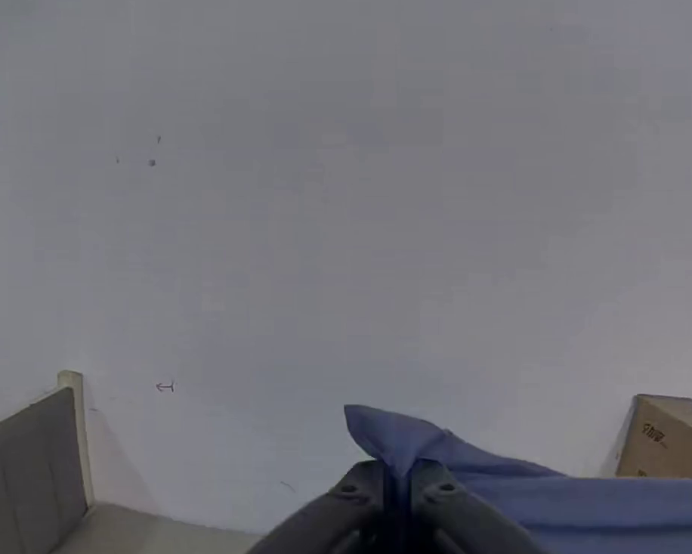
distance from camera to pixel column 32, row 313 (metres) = 1.000
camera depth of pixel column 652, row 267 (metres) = 0.954
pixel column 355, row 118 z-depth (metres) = 0.963
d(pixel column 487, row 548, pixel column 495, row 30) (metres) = 1.162
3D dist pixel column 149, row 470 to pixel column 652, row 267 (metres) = 1.461
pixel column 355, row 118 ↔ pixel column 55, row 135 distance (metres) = 0.823
